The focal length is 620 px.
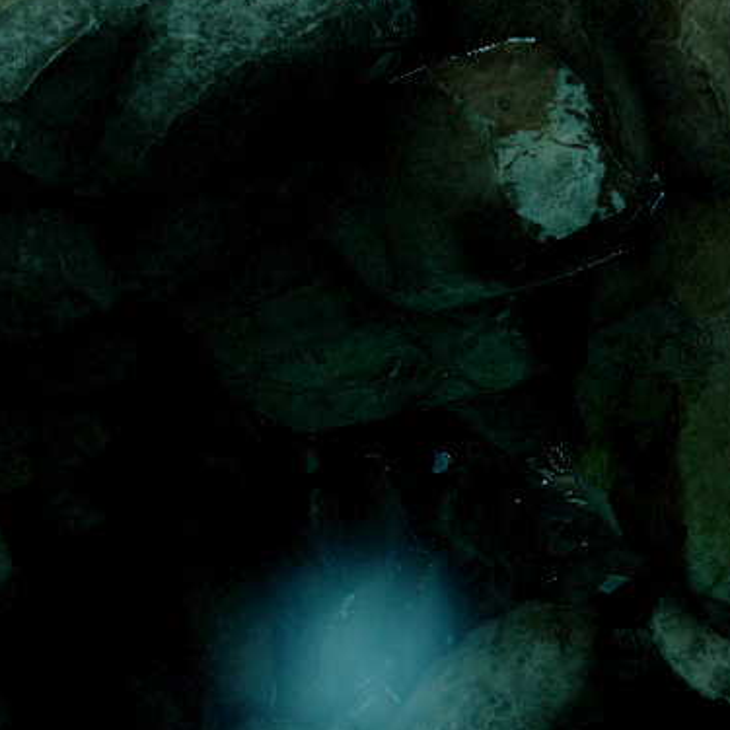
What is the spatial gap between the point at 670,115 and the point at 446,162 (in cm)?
309

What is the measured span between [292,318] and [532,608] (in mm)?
8288

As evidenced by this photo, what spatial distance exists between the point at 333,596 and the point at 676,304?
53.2 ft

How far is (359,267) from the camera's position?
421 inches

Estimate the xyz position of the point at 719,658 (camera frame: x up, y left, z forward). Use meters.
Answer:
(-4.16, -5.03, 8.29)

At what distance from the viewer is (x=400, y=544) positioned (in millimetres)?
22278

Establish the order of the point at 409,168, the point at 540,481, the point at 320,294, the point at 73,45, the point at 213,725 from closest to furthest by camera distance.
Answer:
the point at 73,45, the point at 409,168, the point at 320,294, the point at 213,725, the point at 540,481

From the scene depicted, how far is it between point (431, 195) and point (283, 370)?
519 cm

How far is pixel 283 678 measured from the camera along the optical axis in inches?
823

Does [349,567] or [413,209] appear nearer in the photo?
[413,209]

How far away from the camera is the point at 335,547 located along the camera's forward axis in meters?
21.6

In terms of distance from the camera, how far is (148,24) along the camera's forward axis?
7.11 meters

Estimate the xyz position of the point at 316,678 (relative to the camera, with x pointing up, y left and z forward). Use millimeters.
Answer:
(-10044, 1456, 19847)

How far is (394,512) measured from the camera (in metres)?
22.2

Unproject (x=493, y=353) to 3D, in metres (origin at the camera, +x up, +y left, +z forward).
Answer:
(0.19, -2.34, 10.95)

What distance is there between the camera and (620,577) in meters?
21.8

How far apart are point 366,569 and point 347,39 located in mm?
17976

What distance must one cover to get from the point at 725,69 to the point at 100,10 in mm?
7255

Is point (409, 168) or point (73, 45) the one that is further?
point (409, 168)

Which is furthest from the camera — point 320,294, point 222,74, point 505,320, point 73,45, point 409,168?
point 320,294

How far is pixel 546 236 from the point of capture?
25.6ft

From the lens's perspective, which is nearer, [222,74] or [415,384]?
[222,74]

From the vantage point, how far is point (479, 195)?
7912 millimetres
